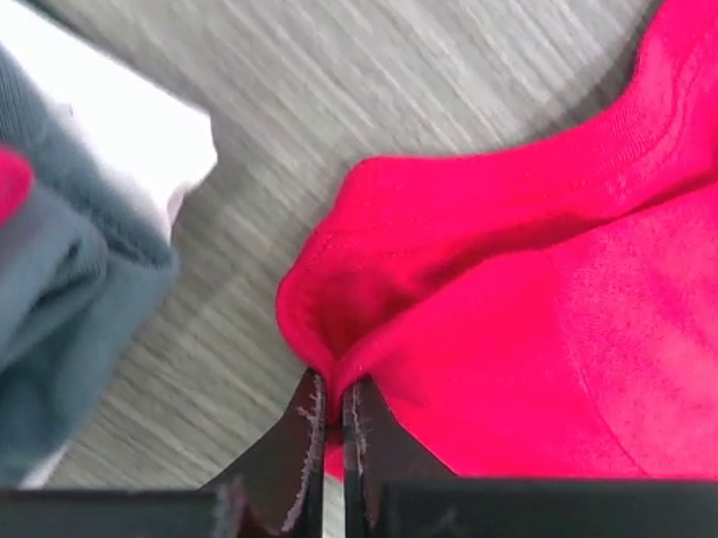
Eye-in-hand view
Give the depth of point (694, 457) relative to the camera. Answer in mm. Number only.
187
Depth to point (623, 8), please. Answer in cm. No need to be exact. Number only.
18
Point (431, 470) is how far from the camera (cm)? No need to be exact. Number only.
9
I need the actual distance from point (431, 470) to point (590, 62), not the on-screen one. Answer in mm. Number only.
131
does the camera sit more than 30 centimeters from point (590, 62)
No.
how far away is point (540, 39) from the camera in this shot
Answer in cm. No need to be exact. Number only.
17
